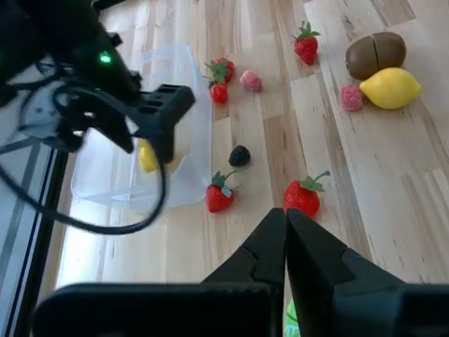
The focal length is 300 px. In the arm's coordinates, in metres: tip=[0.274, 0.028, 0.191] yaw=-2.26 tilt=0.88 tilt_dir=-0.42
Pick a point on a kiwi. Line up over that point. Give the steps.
Kiwi: pixel (375, 52)
Going straight down, the gripper lands at: (341, 287)
Offset right in the picture ≈ 0.069 m
Offset up in the picture ≈ 0.232 m
Picture right, in the arm's axes = (cos(yaw), sin(yaw)) = (cos(-2.26), sin(-2.26)) = (-0.636, -0.772)
Picture up, in the arm's axes = (-sin(yaw), cos(yaw)) = (0.772, -0.636)
Move = offset right · picture right + offset up · picture up = 0.069 · (-0.636, -0.772) + 0.232 · (0.772, -0.636) = (0.135, -0.201) m
Goal = tip + move = (0.274, 0.028) + (0.135, -0.201) = (0.409, -0.173) m
Length of the move = √(0.135² + (-0.201)²) = 0.242 m
Already lined up (within 0.02 m)? 0.242 ≥ 0.02, so no
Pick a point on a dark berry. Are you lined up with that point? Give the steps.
Dark berry: pixel (239, 153)
Going straight down, the gripper lands at: (341, 287)
Offset right in the picture ≈ -0.095 m
Offset up in the picture ≈ 0.146 m
Picture right, in the arm's axes = (cos(yaw), sin(yaw)) = (cos(-2.26), sin(-2.26)) = (-0.636, -0.772)
Picture up, in the arm's axes = (-sin(yaw), cos(yaw)) = (0.772, -0.636)
Move = offset right · picture right + offset up · picture up = -0.095 · (-0.636, -0.772) + 0.146 · (0.772, -0.636) = (0.173, -0.020) m
Goal = tip + move = (0.274, 0.028) + (0.173, -0.020) = (0.447, 0.008) m
Length of the move = √(0.173² + (-0.020)²) = 0.174 m
Lined up (within 0.02 m)? 0.174 ≥ 0.02, so no
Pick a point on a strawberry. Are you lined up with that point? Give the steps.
Strawberry: pixel (307, 42)
Going straight down, the gripper lands at: (341, 287)
Offset right in the picture ≈ -0.004 m
Offset up in the picture ≈ 0.287 m
Picture right, in the arm's axes = (cos(yaw), sin(yaw)) = (cos(-2.26), sin(-2.26)) = (-0.636, -0.772)
Picture up, in the arm's axes = (-sin(yaw), cos(yaw)) = (0.772, -0.636)
Move = offset right · picture right + offset up · picture up = -0.004 · (-0.636, -0.772) + 0.287 · (0.772, -0.636) = (0.224, -0.179) m
Goal = tip + move = (0.274, 0.028) + (0.224, -0.179) = (0.498, -0.151) m
Length of the move = √(0.224² + (-0.179)²) = 0.287 m
Lined up (within 0.02 m)? 0.287 ≥ 0.02, so no
